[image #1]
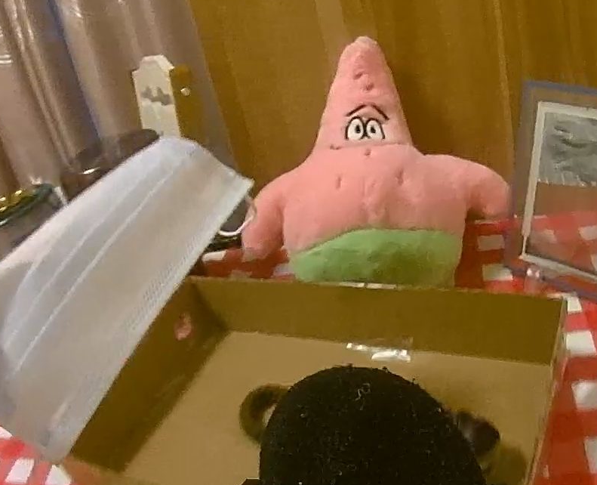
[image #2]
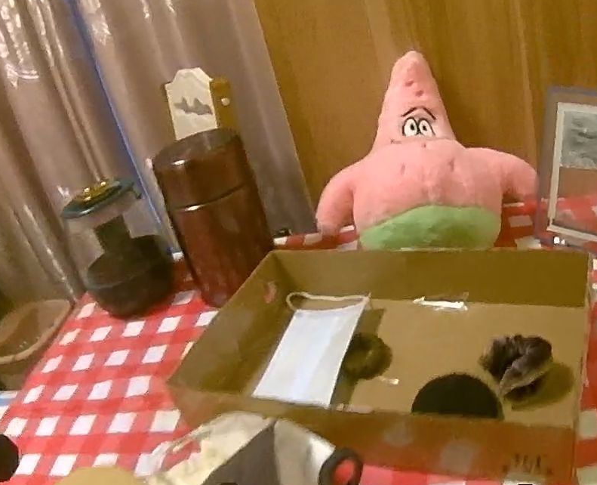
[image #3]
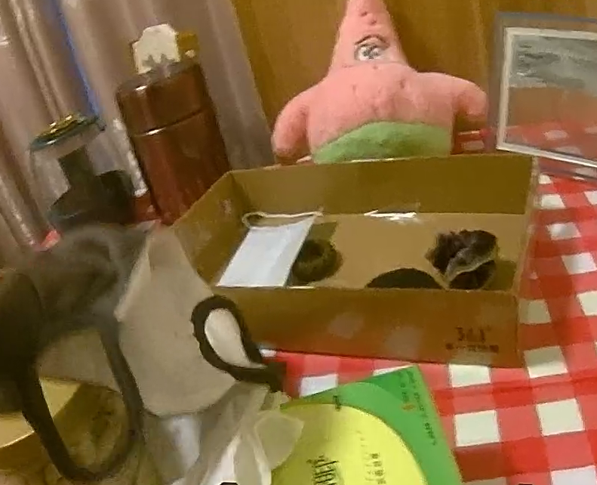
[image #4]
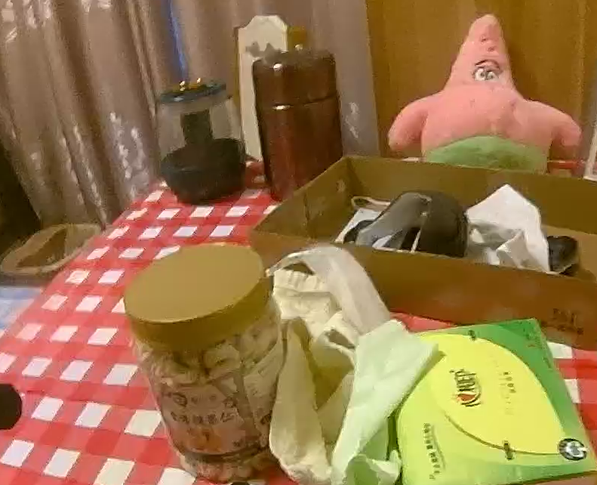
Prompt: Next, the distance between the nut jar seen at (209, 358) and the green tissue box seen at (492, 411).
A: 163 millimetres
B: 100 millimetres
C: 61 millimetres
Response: A

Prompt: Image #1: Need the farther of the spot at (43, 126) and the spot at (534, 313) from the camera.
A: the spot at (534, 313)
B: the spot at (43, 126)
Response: B

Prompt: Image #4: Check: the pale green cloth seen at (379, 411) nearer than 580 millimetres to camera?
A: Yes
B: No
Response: A

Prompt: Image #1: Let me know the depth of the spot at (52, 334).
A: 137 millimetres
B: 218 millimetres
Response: B

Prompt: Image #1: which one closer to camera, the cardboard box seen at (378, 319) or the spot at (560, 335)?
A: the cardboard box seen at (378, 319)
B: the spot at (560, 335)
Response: B

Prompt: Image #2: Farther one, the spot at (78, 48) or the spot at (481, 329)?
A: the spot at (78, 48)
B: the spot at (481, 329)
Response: A

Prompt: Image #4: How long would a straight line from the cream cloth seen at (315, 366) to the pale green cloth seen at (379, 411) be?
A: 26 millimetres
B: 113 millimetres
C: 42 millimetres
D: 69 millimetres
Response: B

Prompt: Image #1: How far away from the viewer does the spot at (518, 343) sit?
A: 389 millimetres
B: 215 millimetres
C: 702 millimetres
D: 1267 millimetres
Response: A

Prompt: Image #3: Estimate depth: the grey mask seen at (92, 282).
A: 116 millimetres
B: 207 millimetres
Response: B

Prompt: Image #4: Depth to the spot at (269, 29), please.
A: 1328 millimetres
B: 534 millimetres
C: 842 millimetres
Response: A

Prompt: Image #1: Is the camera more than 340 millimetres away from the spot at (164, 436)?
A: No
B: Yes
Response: B

